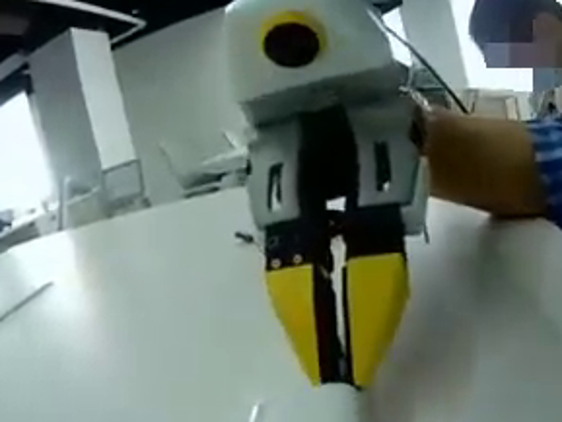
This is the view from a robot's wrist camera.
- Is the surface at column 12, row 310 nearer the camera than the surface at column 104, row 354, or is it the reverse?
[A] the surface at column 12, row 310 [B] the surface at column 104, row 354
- B
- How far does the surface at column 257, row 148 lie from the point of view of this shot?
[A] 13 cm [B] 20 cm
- B
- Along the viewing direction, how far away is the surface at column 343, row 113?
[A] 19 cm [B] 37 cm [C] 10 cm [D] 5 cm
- A
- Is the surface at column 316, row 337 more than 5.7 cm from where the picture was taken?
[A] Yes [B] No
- A
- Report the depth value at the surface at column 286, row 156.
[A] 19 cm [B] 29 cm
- A
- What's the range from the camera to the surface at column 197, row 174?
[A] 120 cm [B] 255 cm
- B
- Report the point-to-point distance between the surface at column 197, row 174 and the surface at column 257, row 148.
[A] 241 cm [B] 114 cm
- A
